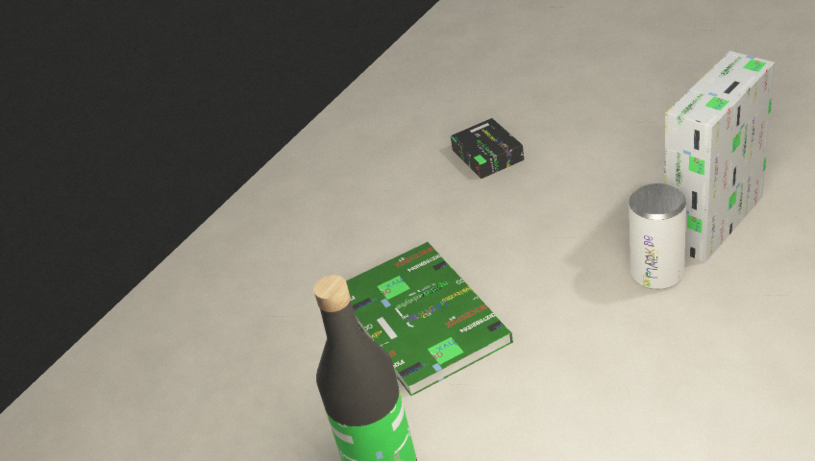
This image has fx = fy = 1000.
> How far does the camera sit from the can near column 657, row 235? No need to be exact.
Approximately 1.2 metres.
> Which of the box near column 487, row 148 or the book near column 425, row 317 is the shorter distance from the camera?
The book.
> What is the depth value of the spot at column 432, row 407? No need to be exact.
Approximately 1.2 metres.
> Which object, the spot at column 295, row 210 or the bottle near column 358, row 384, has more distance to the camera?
The spot at column 295, row 210.
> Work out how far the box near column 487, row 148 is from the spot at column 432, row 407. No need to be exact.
Approximately 0.5 metres.
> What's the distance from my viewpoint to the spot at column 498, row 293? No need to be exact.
Approximately 1.3 metres.
